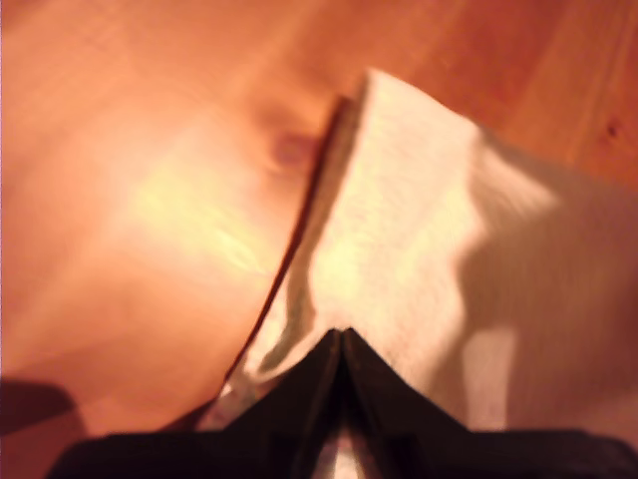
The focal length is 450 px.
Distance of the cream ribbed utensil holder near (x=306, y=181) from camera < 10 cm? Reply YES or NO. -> There isn't a cream ribbed utensil holder in this view.
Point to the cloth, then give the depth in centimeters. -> (x=419, y=231), 14.7 cm
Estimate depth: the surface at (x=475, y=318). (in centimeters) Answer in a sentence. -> That's 15.3 cm.
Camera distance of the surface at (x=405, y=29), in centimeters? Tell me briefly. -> Looks like 16.1 cm.
